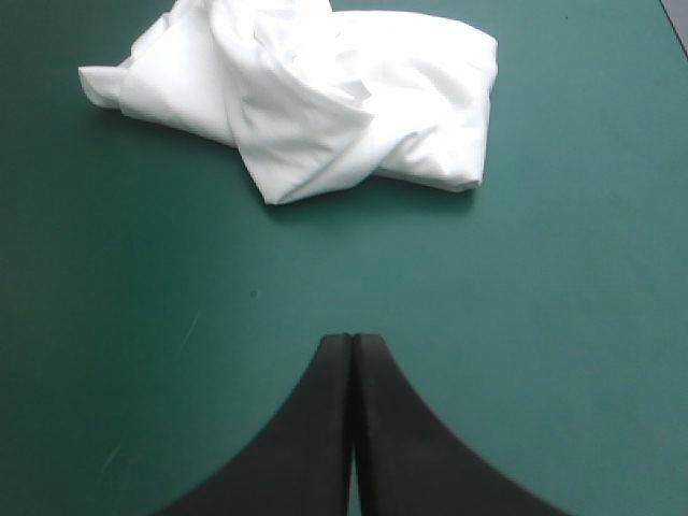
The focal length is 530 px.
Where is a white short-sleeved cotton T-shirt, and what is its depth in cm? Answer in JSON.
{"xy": [312, 102], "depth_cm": 34.0}
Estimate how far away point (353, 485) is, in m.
0.269
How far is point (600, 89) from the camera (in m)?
0.428
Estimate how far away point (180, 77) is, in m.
0.398
